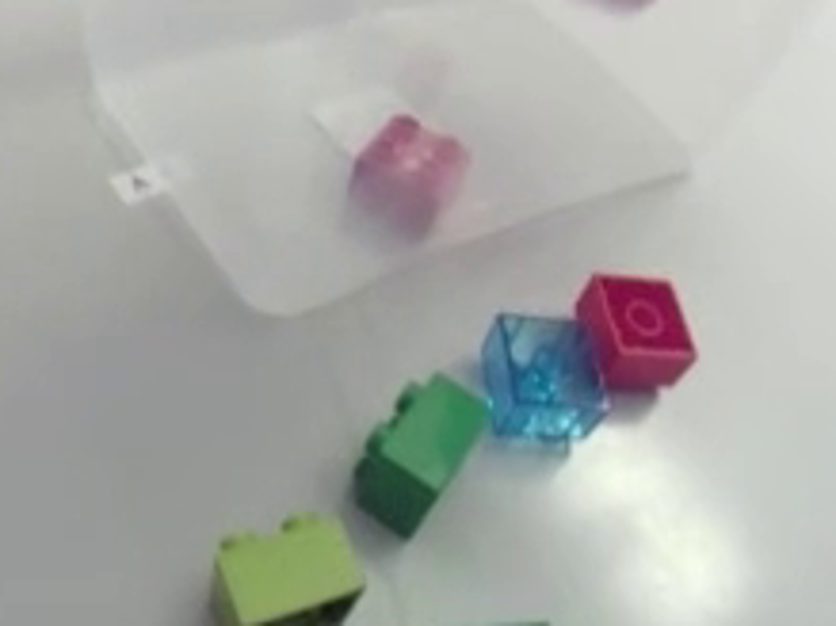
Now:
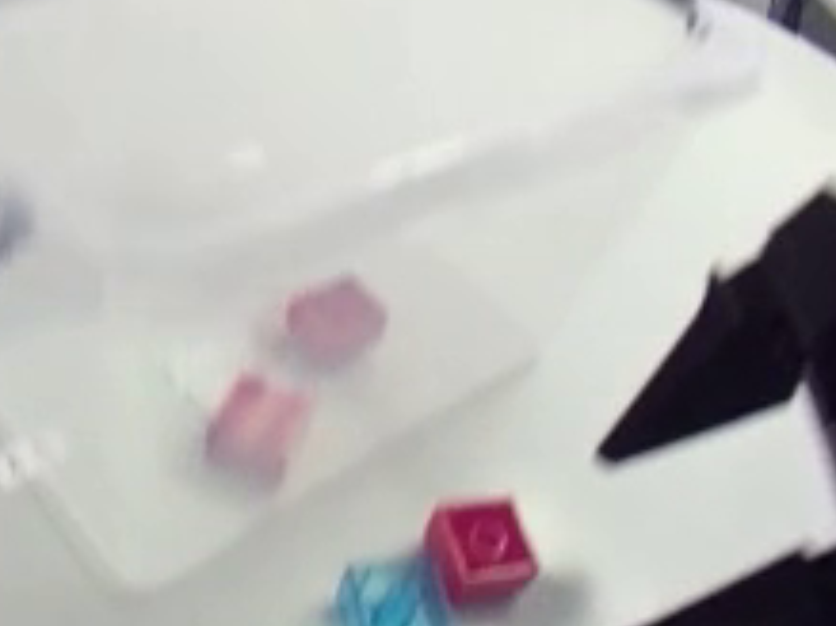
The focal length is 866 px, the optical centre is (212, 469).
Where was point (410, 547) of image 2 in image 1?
[561, 315]
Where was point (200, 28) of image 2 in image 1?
out of view
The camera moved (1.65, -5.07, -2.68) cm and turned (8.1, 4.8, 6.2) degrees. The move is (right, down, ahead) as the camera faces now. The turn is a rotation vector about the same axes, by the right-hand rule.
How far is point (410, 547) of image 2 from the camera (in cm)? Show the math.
In image 1: (561, 315)
Lens distortion: too large to triangulate
Depth by eye: about 31.6 cm
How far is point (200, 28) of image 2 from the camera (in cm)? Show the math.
In image 1: out of view, so can't triangulate
Depth by eye: about 30.8 cm
